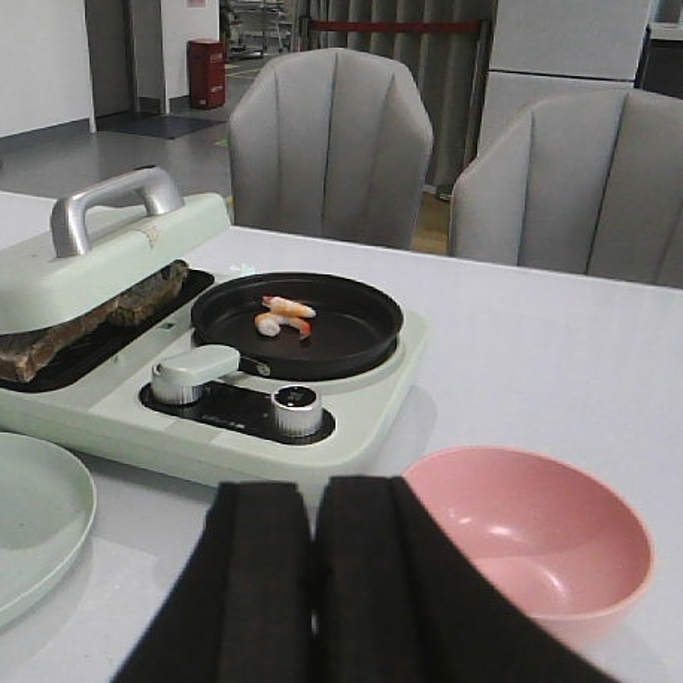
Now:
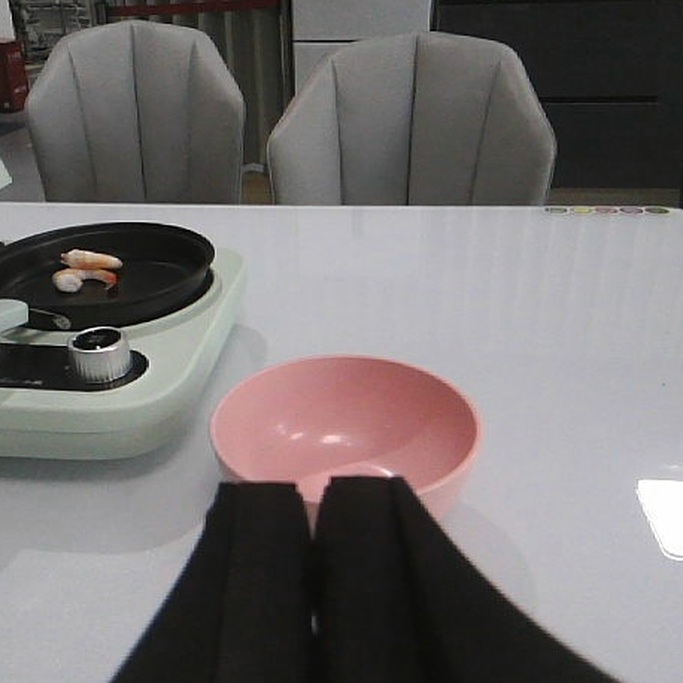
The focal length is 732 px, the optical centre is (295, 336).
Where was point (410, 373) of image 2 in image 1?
[585, 480]
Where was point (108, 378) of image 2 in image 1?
[300, 433]
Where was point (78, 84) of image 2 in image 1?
[279, 106]
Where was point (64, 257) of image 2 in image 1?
[267, 301]
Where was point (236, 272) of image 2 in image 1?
[419, 339]
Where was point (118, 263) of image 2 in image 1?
[312, 313]
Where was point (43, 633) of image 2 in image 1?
hidden
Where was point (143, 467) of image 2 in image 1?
hidden
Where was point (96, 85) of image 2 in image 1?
[294, 108]
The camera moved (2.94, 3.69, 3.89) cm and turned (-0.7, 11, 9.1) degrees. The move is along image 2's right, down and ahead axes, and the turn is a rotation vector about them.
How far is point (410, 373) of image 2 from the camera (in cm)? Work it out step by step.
Match in image 1: (585, 480)
Lens distortion: small
Without the rotation = (585, 480) rotated by (0.7, -11, -9.1) degrees = (449, 429)
Disparity in y = 429 - 373 = 56 px
Pixels from centre = 429 - 336 = 93 px
Depth = (focal length * move down - pixels from centre * move ahead) / disparity = (732 * 3.69 - 93 * 3.89) / 56 = (2701.08 - 361.77) / 56 = 2339.31 / 56 = 41.8 cm
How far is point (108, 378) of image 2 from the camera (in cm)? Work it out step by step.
Match in image 1: (300, 433)
Lens distortion: small
Without the rotation = (300, 433) rotated by (0.7, -11, -9.1) degrees = (174, 435)
Disparity in x = 174 - 108 = 66 px
Pixels from centre = 174 - 295 = -121 px
Depth = (focal length * move right - pixels from centre * move ahead) / disparity = (732 * 2.94 - (-121) * 3.89) / 66 = (2152.08 - (-470.69)) / 66 = 2622.77 / 66 = 39.7 cm
